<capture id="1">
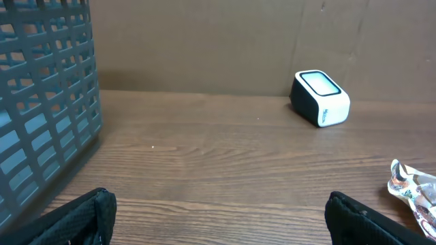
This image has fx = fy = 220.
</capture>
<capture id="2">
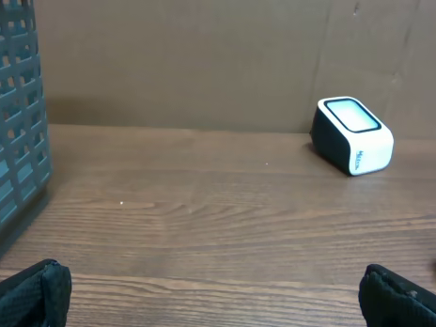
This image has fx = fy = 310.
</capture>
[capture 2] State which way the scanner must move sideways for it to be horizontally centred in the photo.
Left
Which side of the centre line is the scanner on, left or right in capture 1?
Right
